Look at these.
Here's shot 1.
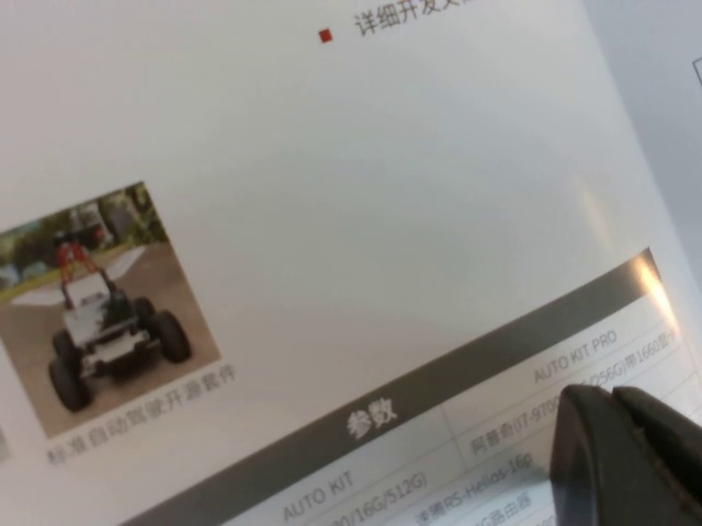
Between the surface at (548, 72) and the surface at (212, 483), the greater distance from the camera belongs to the surface at (548, 72).
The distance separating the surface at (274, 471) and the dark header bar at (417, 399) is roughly 0.033 meters.
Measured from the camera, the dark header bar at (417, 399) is 0.138 meters away.
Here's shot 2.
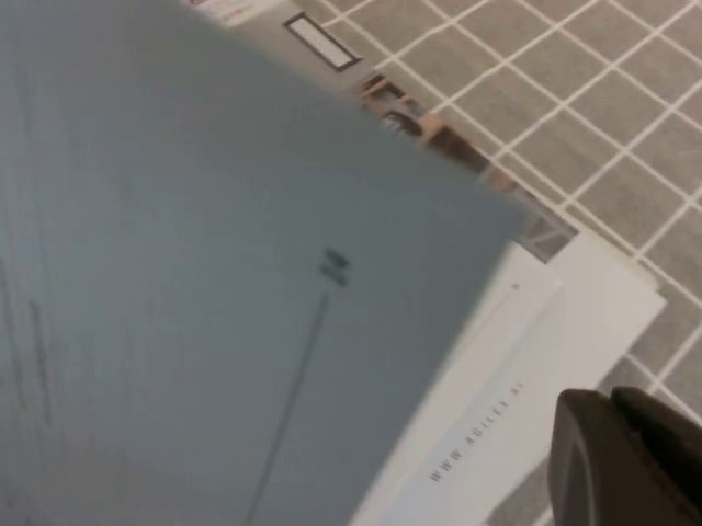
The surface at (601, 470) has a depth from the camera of 0.083 meters.
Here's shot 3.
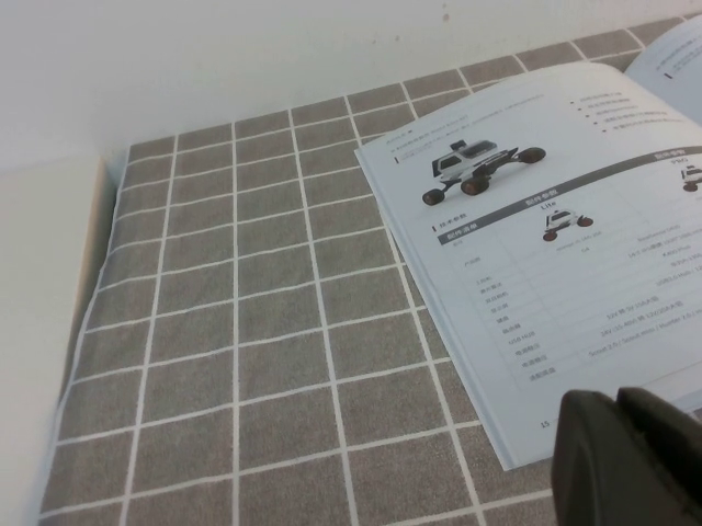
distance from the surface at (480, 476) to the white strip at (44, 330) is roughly 0.236 meters
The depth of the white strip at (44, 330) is 0.351 meters.
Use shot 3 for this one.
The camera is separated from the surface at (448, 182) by 0.370 meters.
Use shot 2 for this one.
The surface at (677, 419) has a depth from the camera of 0.097 meters.
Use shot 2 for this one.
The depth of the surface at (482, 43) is 0.418 meters.
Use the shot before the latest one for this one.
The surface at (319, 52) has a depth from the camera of 0.399 meters.
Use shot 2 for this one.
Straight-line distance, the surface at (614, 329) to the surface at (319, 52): 0.231 meters.
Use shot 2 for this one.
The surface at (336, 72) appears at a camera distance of 0.391 meters.
